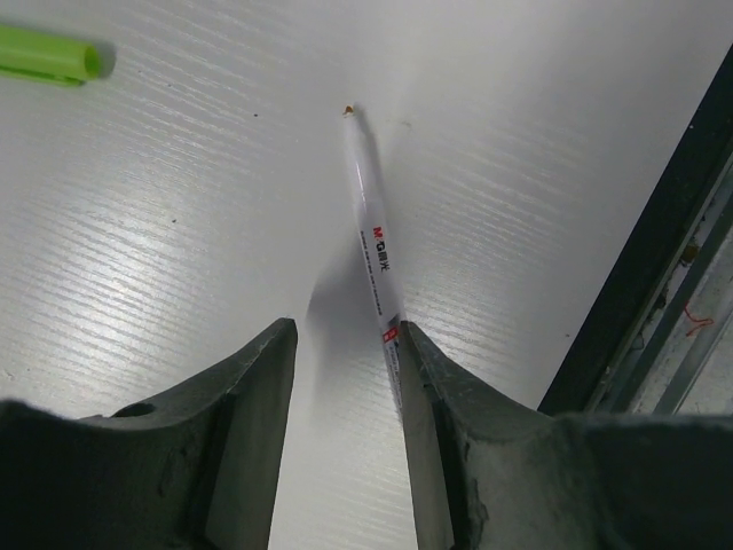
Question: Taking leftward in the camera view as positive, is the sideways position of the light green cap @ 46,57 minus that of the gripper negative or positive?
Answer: positive

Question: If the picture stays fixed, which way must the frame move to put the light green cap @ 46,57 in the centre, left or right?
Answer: left

